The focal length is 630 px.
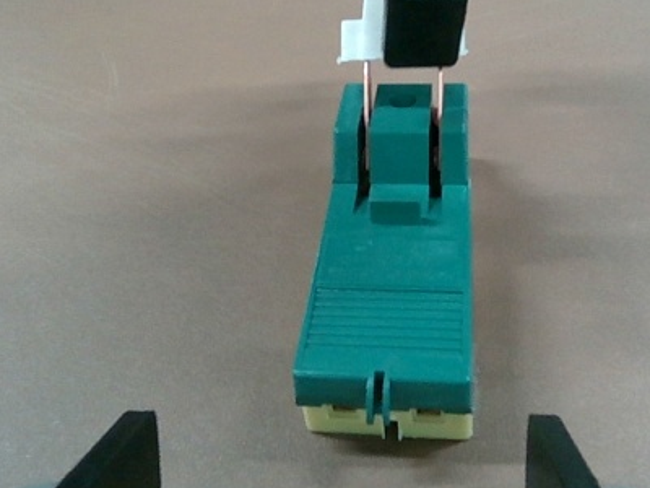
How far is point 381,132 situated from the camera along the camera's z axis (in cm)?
18.4

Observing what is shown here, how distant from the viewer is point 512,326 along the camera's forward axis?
7.37 inches

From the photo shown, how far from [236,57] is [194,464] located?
217 mm

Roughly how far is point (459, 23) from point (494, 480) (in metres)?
0.116

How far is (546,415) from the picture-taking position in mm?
143

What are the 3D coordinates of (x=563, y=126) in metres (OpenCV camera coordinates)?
(0.099, -0.049, 0.253)

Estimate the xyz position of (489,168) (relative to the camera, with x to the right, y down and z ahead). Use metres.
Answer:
(0.065, -0.030, 0.240)

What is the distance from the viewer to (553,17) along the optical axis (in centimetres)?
31.9

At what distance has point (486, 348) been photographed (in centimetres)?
18.3

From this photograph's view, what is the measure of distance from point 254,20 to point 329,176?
0.151m

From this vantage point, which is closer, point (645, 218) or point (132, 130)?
point (645, 218)

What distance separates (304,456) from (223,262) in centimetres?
7.9

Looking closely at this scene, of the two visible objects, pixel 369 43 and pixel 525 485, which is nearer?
pixel 525 485

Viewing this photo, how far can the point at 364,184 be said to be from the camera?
195 millimetres

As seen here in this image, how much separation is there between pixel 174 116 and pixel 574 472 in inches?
9.15

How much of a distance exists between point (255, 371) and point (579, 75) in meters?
0.199

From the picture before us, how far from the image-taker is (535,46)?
29.9cm

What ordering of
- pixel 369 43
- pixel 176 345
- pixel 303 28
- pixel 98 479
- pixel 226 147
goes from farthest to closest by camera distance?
pixel 303 28 → pixel 226 147 → pixel 176 345 → pixel 369 43 → pixel 98 479

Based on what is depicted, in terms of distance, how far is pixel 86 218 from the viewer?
0.819 feet

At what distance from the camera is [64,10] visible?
39.3 cm

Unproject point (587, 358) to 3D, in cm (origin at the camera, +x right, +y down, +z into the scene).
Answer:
(7.5, 3.3, 17.6)

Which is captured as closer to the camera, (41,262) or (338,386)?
(338,386)

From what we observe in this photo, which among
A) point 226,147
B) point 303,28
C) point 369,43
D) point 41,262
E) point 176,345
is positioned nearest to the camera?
point 369,43
